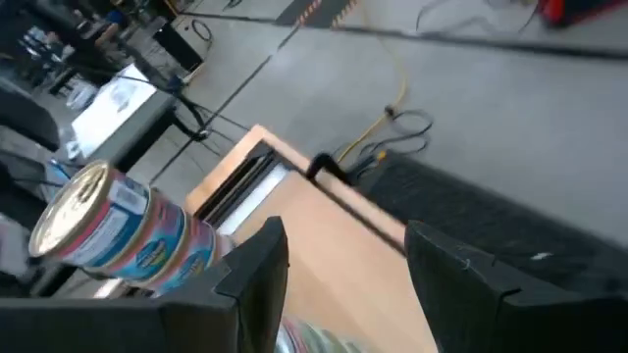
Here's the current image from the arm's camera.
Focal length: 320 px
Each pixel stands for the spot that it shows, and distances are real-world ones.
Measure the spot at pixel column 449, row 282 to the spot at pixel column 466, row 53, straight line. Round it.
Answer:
81 inches
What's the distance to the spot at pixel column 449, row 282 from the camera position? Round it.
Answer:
3 inches
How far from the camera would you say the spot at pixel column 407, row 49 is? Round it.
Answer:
83 inches
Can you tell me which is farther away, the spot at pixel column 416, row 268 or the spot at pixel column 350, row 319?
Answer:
the spot at pixel column 350, row 319
